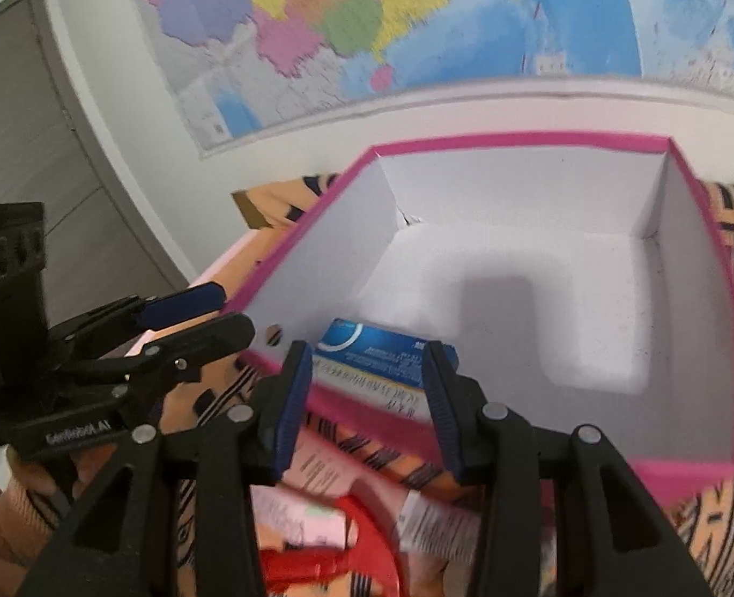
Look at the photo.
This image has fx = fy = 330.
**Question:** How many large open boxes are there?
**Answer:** One.

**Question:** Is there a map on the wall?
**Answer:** Yes, a colourful one.

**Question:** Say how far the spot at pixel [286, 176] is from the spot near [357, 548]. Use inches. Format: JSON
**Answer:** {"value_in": 21.1}

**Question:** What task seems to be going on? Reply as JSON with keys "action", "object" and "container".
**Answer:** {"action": "moving into or out of a container", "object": "small blue and white packet", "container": "open white box with pink rim"}

